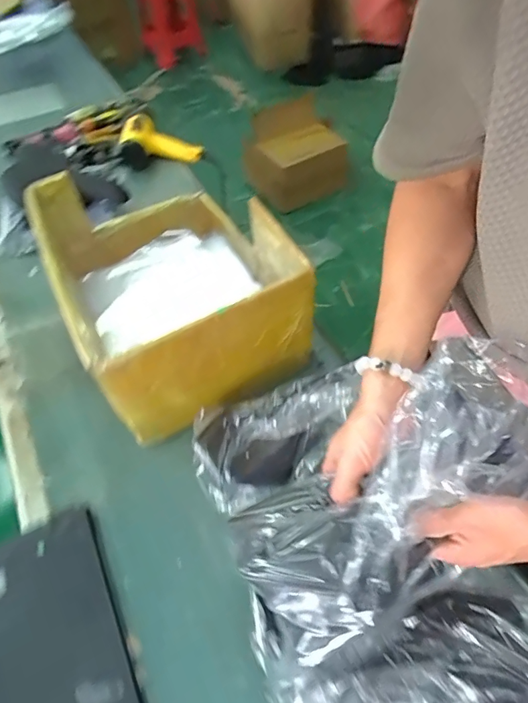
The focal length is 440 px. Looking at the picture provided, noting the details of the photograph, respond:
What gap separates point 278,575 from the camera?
1.087 feet

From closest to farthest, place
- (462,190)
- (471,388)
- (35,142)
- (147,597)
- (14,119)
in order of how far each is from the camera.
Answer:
1. (471,388)
2. (462,190)
3. (147,597)
4. (35,142)
5. (14,119)

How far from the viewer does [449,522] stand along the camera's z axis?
0.362 metres

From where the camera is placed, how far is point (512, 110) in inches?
9.76

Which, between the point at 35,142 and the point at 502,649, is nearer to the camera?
the point at 502,649

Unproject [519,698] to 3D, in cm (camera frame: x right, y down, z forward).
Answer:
(23.8, 32.3, 40.7)

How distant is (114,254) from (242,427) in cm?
47.1

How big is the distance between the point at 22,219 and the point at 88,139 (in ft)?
1.102

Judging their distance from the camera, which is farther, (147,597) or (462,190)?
(147,597)

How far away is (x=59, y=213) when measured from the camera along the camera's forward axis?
73.8 centimetres

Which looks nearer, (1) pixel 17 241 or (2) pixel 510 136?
(2) pixel 510 136

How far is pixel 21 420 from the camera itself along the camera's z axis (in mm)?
688

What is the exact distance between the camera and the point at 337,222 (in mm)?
2110

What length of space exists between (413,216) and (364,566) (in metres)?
0.320

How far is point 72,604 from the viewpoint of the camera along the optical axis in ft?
1.756

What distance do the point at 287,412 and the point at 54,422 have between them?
370mm

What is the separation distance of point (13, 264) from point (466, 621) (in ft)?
3.157

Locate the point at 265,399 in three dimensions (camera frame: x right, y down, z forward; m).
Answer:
(0.001, 0.067, 0.613)

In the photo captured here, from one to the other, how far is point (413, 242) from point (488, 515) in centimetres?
25.2

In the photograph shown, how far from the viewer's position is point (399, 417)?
14.35 inches

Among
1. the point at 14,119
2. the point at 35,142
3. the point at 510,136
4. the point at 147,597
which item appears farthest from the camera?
the point at 14,119

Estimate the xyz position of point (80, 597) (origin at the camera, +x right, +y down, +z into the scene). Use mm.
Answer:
(-227, 305, 541)

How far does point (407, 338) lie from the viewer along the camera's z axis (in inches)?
16.37
